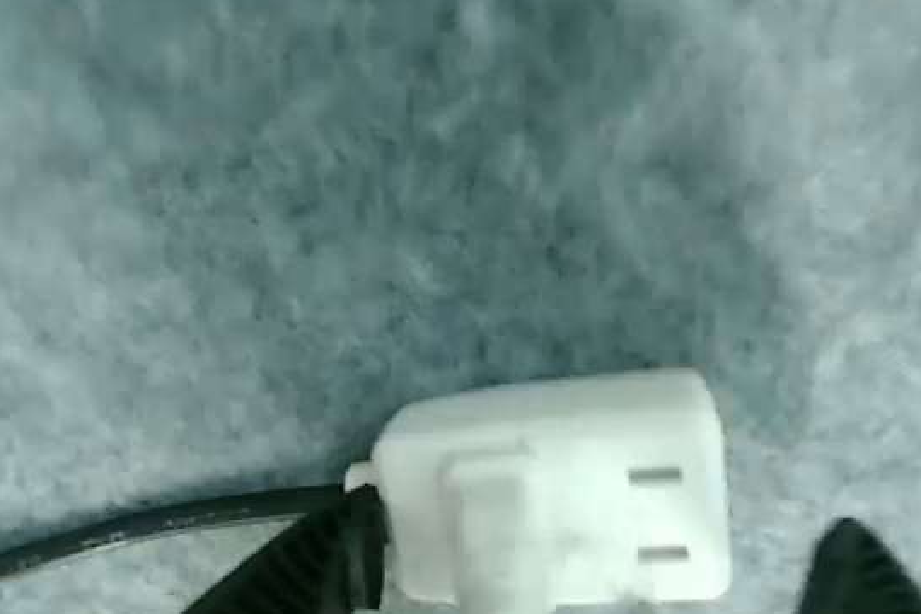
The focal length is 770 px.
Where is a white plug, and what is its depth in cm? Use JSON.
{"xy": [625, 495], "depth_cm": 10.6}
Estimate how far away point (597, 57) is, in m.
0.084
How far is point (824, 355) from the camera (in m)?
0.106
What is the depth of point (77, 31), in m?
0.080
